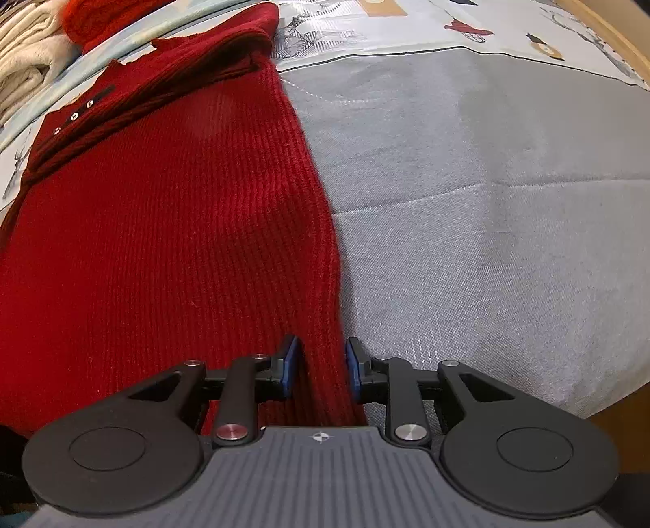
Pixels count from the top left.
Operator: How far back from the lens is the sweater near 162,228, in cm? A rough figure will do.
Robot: Roughly 21 centimeters from the viewpoint.
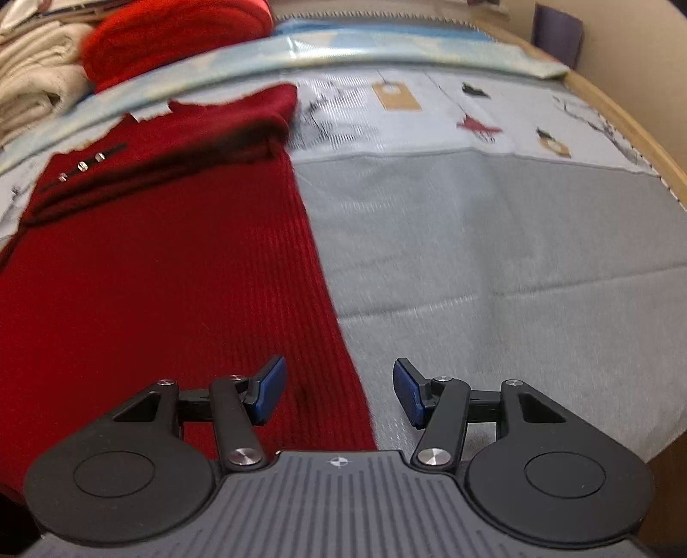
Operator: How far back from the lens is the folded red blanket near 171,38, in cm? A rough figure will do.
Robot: Roughly 57 centimeters from the viewpoint.
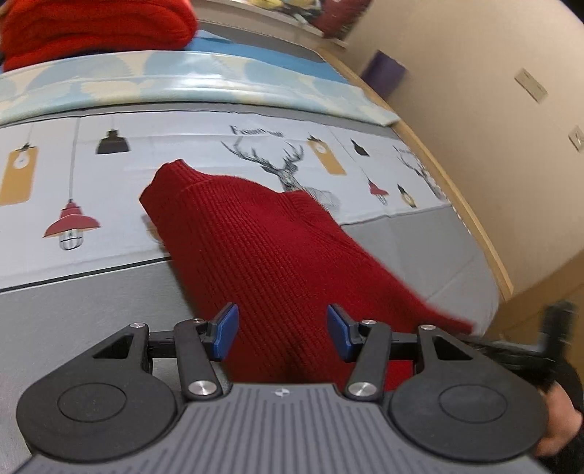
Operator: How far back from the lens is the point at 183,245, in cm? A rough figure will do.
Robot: Roughly 25 centimeters from the viewpoint.
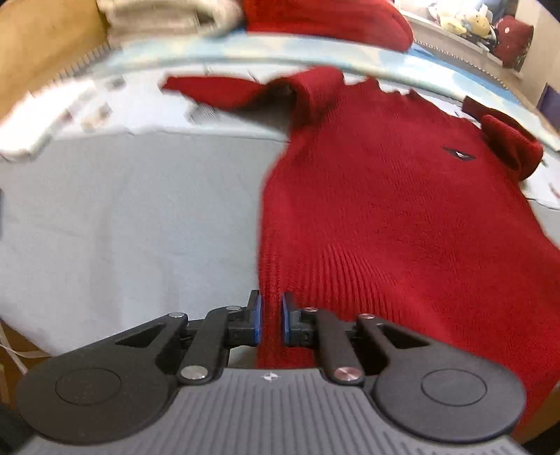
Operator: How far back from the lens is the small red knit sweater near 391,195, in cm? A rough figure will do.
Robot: Roughly 29 centimeters from the viewpoint.
